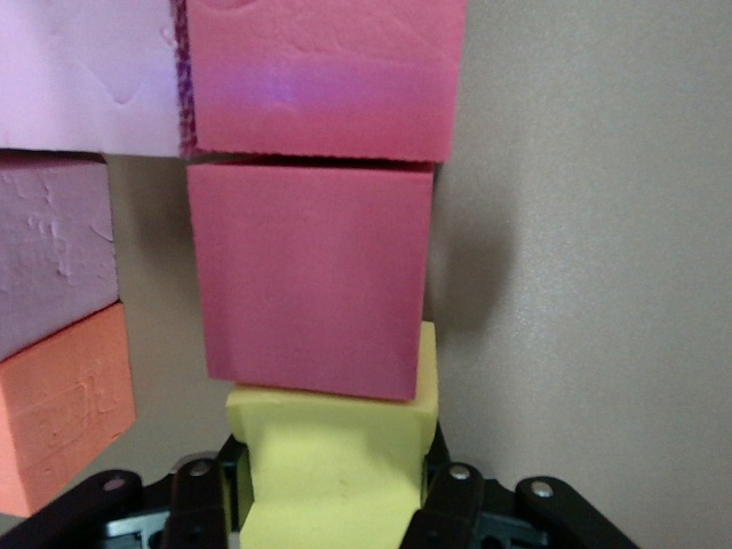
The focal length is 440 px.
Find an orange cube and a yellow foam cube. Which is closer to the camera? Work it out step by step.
Orange cube: at (64, 400), depth ≈ 16.7 cm
Yellow foam cube: at (337, 456), depth ≈ 12.8 cm
Depths: 12.8 < 16.7
Answer: yellow foam cube
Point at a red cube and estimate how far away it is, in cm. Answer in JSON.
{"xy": [308, 280], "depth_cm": 11.0}
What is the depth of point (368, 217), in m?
0.103
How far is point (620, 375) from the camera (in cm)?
16.9
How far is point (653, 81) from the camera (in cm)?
13.6
